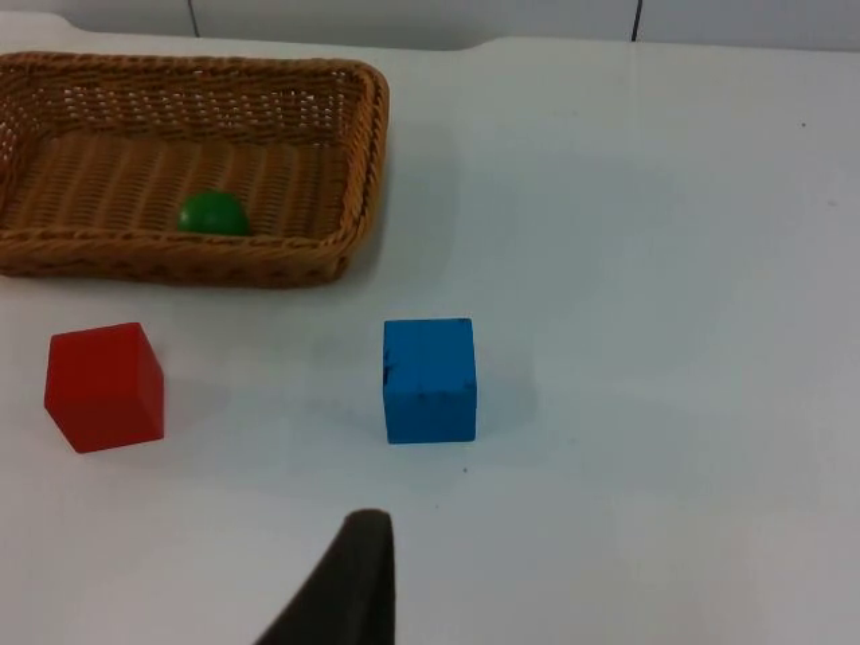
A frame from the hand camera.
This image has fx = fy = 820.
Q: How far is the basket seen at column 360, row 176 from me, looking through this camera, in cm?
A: 51.4 centimeters.
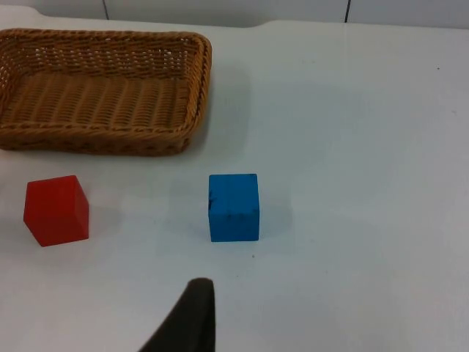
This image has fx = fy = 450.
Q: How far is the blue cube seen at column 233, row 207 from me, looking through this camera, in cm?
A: 42.2 centimeters.
